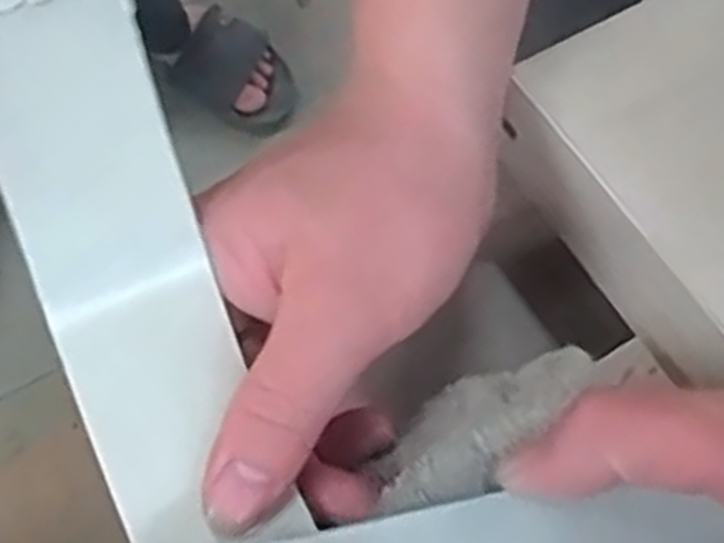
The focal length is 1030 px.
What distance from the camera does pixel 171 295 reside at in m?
0.265

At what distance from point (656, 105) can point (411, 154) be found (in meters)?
0.097

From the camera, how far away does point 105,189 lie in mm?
257

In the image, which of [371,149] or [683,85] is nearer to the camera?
[371,149]

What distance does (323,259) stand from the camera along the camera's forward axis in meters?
0.254

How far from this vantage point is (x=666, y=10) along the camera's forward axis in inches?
13.17

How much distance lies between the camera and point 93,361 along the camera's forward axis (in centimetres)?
25.7

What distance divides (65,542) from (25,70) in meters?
0.202

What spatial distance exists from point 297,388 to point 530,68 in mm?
130

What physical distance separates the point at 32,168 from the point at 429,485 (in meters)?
0.128

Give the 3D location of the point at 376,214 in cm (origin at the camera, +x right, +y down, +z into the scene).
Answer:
(0.3, -1.4, 25.9)

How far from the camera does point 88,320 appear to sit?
25.6 cm

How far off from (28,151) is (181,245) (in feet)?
0.150

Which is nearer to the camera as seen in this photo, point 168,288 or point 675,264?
point 168,288

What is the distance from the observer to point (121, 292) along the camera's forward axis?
259 millimetres

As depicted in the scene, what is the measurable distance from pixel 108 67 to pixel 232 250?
0.057 meters

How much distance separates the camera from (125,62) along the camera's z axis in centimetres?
25.4

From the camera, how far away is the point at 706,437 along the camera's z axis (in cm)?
23.8

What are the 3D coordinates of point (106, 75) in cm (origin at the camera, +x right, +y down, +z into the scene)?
(-6.5, -5.0, 25.3)

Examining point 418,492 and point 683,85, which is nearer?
point 418,492

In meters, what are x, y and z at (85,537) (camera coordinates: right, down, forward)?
(-0.102, 0.098, 0.380)
